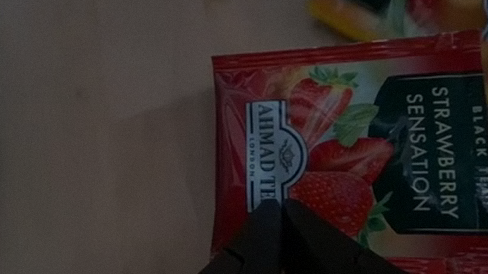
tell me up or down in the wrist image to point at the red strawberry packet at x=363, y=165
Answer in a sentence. From the wrist cam's viewpoint, getting the tool on the red strawberry packet at x=363, y=165 means going up.
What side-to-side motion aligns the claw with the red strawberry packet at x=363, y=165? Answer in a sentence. Compared with the fingertips, the red strawberry packet at x=363, y=165 sits off to the side by 0.7 in right.
